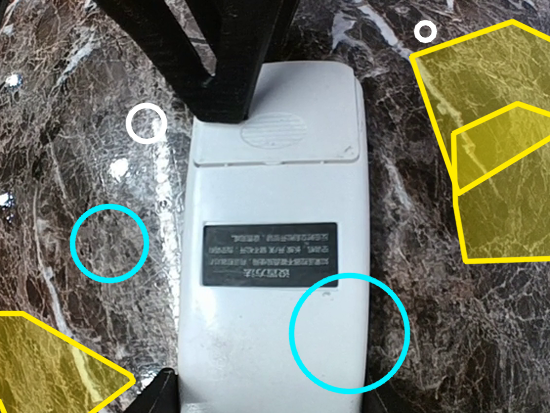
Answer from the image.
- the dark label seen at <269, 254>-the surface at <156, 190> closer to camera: dark label seen at <269, 254>
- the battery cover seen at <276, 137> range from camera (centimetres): 9.5
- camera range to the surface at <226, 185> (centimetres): 9.4
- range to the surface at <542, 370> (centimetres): 8.7
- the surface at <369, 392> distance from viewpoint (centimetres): 8.0
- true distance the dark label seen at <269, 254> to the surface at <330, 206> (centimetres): 2.1
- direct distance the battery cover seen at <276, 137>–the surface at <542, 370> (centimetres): 12.8
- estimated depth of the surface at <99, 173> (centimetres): 11.9
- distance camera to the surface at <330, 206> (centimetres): 8.9
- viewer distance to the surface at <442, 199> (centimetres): 10.3
